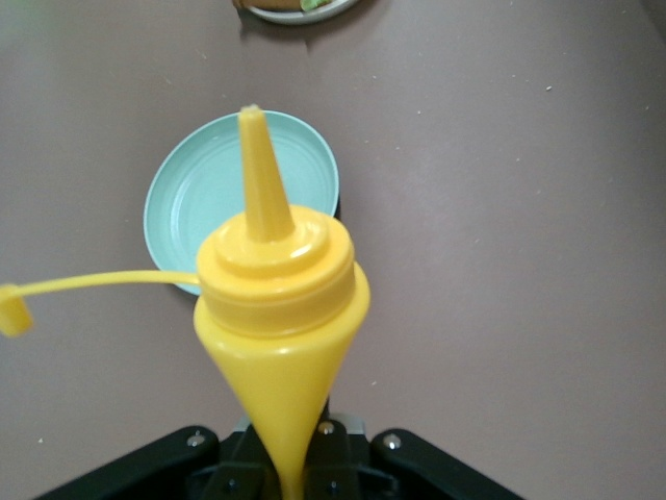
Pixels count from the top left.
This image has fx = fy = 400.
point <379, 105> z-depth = 42 centimetres.
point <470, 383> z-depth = 31 centimetres.
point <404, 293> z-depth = 35 centimetres.
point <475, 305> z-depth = 33 centimetres.
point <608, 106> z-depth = 37 centimetres.
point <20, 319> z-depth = 36 centimetres.
